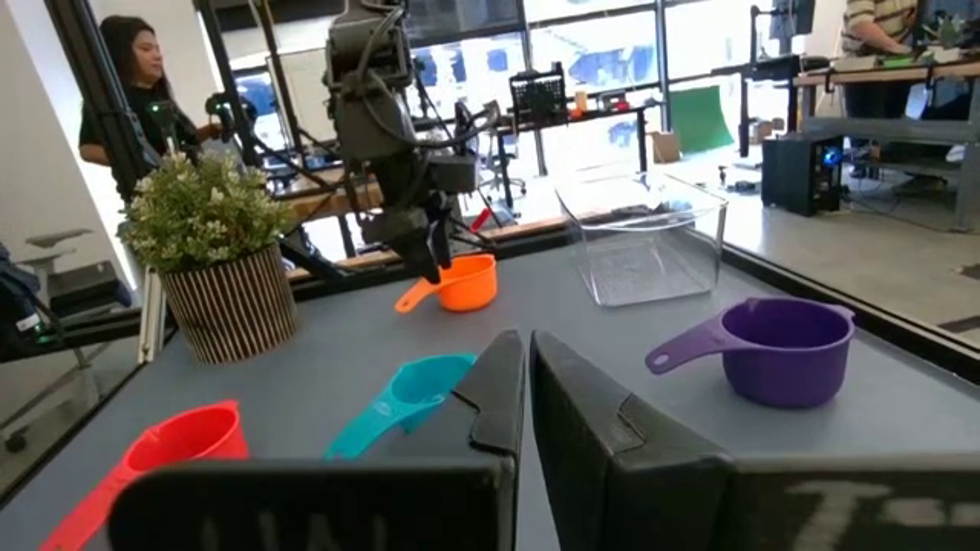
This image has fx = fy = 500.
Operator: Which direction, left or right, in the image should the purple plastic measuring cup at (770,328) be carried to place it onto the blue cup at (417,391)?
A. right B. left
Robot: B.
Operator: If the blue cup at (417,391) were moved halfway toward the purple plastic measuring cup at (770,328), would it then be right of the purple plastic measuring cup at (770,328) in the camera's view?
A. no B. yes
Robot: A.
